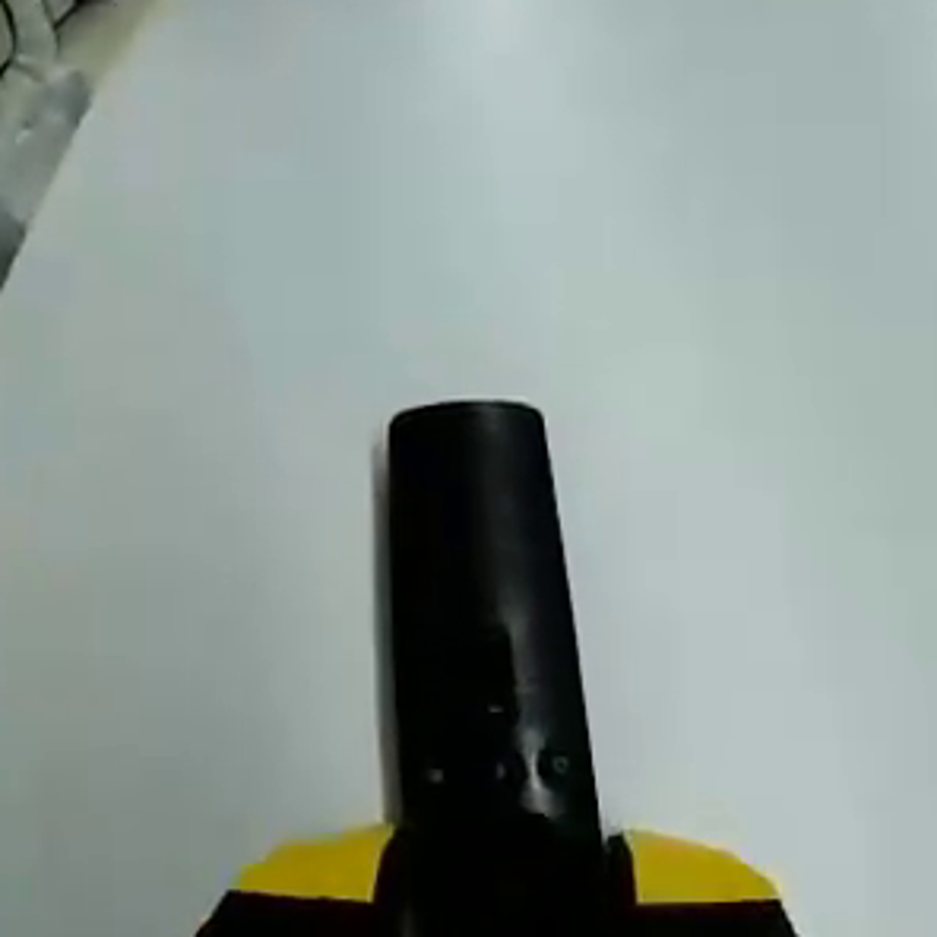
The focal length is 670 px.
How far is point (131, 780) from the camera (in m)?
0.141
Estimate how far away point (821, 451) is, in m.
0.186
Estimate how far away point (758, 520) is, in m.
0.175
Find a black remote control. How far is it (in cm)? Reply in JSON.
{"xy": [504, 856], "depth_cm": 10.6}
